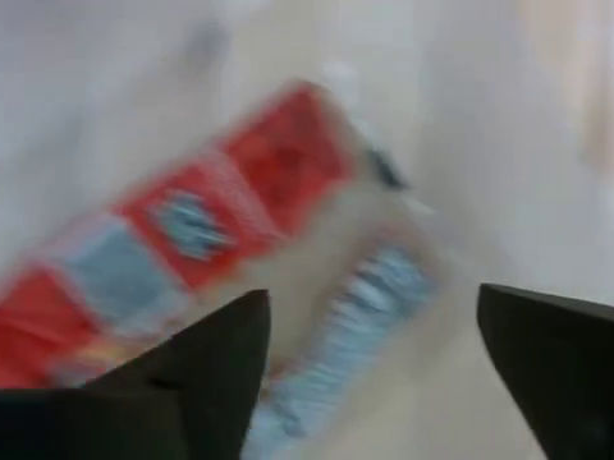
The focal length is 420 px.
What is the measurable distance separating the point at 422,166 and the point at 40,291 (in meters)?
0.145

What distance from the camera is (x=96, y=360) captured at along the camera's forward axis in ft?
0.462

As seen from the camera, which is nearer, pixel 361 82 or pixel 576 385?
pixel 576 385

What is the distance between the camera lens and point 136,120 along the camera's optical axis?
0.152 meters

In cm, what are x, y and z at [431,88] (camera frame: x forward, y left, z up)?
(17.0, -5.2, 5.9)

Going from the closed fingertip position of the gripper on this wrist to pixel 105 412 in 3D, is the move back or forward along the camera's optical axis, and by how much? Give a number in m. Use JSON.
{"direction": "back", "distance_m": 0.060}

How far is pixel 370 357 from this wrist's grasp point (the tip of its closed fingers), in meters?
0.063

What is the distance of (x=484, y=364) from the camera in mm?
171

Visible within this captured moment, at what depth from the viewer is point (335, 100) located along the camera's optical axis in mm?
164

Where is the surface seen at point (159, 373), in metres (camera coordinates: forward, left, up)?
(0.066, 0.023, -0.023)

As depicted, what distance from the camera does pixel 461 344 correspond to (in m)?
0.170

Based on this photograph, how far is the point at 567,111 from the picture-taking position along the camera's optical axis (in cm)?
18.1

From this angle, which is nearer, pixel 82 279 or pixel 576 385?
pixel 576 385

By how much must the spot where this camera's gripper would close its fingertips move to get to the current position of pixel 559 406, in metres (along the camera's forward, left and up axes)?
(-0.038, -0.027, -0.012)

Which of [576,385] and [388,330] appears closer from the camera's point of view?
[576,385]

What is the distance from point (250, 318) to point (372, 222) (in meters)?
0.086

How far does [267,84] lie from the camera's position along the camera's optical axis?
6.24 inches

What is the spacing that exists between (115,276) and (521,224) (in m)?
0.162

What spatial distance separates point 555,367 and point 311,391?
4.16 inches

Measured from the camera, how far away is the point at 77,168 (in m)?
0.149

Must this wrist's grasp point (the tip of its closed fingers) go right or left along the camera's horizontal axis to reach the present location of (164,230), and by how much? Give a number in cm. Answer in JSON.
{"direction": "left", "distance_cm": 6.6}

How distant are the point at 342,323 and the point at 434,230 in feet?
0.177

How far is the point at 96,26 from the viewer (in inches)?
5.91

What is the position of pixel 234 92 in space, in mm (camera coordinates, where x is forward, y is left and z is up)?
(157, 27, 51)

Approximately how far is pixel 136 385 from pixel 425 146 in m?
0.142
